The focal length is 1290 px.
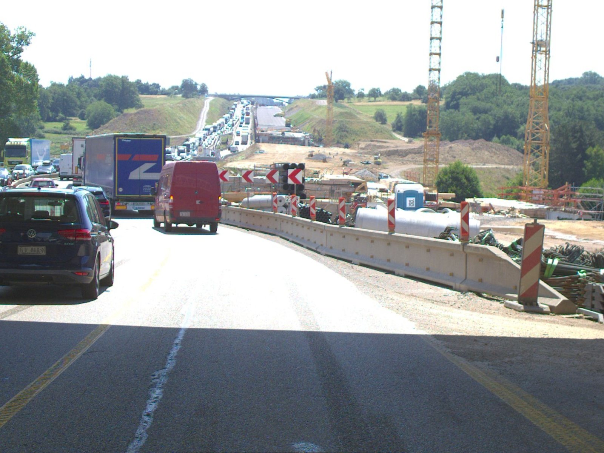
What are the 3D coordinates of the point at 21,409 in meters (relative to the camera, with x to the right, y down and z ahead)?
(-2.03, 1.32, 9.34)

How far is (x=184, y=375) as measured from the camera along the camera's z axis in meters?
11.2

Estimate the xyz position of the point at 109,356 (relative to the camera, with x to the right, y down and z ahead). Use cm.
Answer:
(-185, 125, 1243)

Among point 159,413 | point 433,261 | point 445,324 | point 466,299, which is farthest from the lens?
point 433,261

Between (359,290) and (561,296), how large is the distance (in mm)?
4410

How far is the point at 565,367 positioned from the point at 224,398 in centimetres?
379

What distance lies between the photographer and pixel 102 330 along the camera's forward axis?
14.8 m

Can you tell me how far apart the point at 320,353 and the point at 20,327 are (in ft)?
13.1

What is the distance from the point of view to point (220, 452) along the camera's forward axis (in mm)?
7835

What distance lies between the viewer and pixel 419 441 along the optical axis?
831cm

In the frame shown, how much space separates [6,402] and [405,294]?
1214 cm

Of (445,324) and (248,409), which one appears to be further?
(445,324)

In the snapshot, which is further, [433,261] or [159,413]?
[433,261]

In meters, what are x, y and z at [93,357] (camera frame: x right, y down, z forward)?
(-2.00, 1.25, 12.36)

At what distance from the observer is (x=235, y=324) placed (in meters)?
15.8

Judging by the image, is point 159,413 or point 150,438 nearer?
point 150,438

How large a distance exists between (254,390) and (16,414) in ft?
7.12

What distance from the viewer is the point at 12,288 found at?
1812cm

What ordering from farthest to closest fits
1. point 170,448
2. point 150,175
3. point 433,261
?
point 150,175 > point 433,261 > point 170,448

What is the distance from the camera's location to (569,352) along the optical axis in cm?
1329

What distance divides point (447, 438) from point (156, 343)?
580 cm

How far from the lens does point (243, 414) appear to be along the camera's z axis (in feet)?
30.2

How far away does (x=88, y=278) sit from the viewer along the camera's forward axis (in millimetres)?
17839
